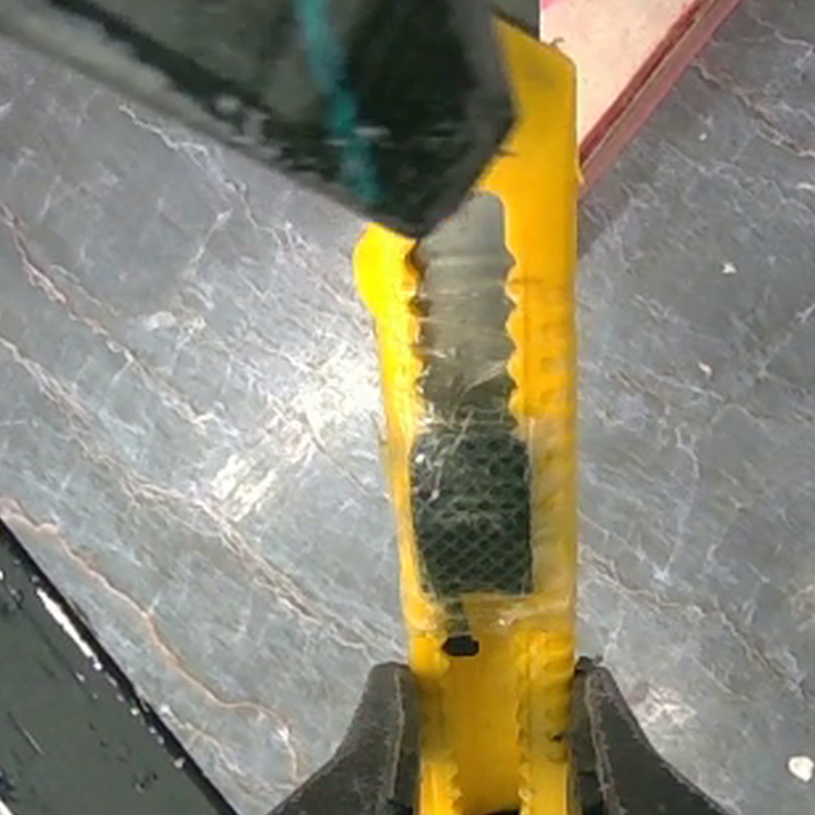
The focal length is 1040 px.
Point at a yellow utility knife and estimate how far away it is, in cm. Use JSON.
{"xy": [472, 302], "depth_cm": 11.0}
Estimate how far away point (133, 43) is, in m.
0.07
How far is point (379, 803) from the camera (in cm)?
9.7
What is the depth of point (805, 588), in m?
0.28
